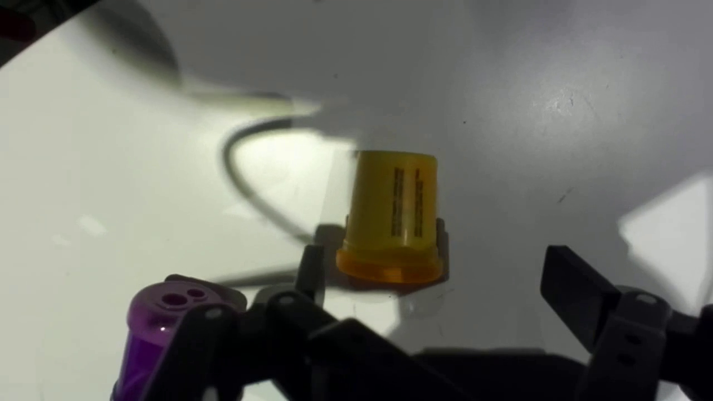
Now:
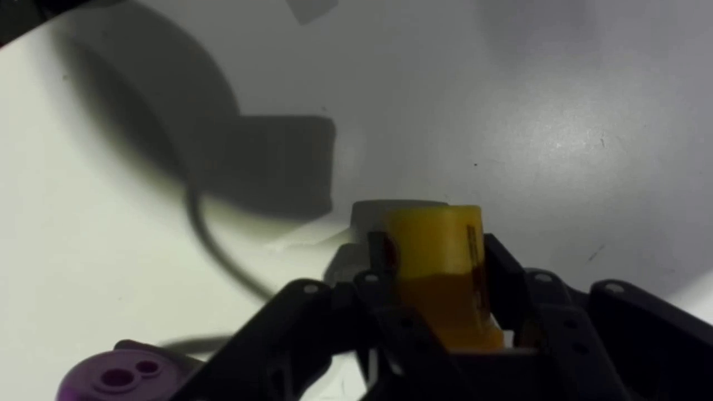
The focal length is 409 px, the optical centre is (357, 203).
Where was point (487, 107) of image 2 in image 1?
[474, 72]
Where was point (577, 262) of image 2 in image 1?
[549, 203]
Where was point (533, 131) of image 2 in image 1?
[513, 93]
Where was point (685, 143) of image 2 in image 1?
[641, 101]
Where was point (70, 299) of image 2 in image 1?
[128, 241]
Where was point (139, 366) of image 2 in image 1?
[190, 292]
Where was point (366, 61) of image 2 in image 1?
[371, 34]
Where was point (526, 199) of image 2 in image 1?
[507, 151]
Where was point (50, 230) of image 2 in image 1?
[109, 183]
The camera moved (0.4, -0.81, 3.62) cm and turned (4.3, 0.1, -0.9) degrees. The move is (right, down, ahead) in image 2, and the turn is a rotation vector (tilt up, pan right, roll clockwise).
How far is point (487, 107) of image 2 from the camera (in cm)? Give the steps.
Match in image 1: (474, 72)
Lens distortion: small
With the camera's turn undone = (474, 72) rotated by (-4.3, -0.1, 0.9) degrees = (473, 107)
Parallax in x = 473 - 487 = -14 px
Pixels from centre = 473 - 357 = 116 px
Depth = (focal length * move right - pixels from centre * move ahead) / parallax = (409 * 0.4 - 116 * 3.62) / (-14) = (163.6 - 419.92) / (-14) = -256.32 / (-14) = 18.3 cm
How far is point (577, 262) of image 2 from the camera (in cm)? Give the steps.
Match in image 1: (549, 203)
Lens distortion: small
With the camera's turn undone = (549, 203) rotated by (-4.3, -0.1, 0.9) degrees = (548, 237)
Parallax in x = 548 - 577 = -29 px
Pixels from centre = 548 - 357 = 191 px
Depth = (focal length * move right - pixels from centre * move ahead) / parallax = (409 * 0.4 - 191 * 3.62) / (-29) = (163.6 - 691.42) / (-29) = -527.82 / (-29) = 18.2 cm
